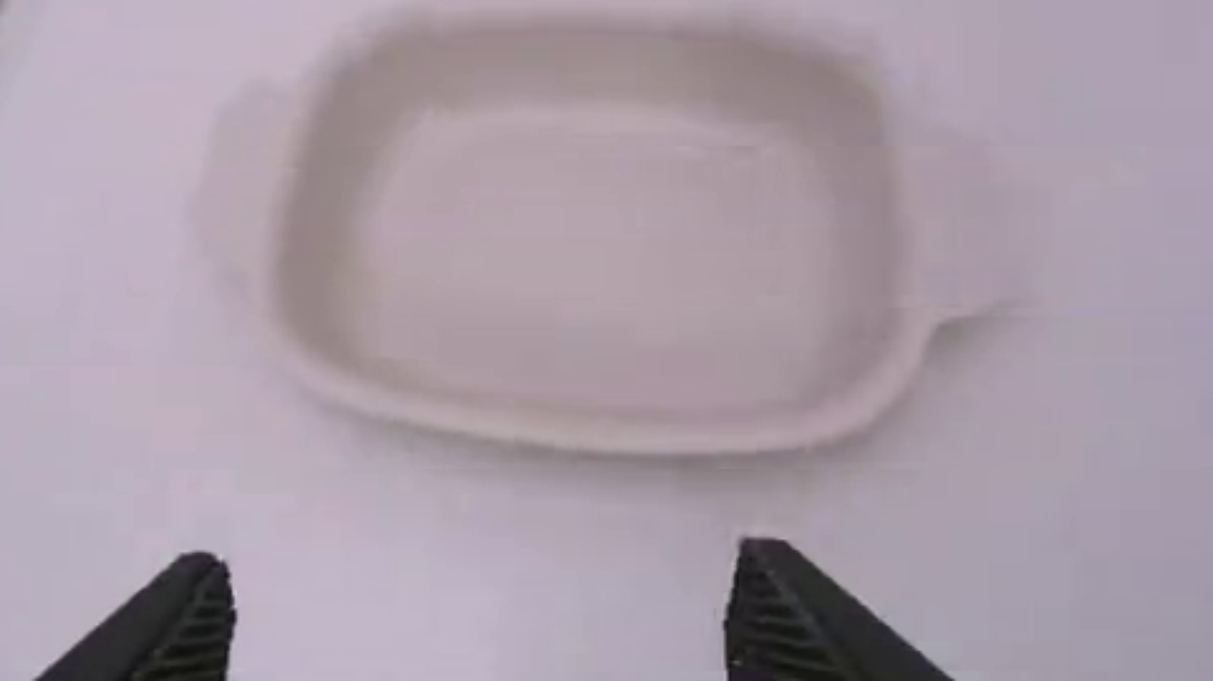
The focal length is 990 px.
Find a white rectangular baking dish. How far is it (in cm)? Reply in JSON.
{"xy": [586, 422], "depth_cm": 26.9}
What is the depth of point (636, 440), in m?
0.263
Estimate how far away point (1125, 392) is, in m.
0.288
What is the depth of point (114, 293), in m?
0.342
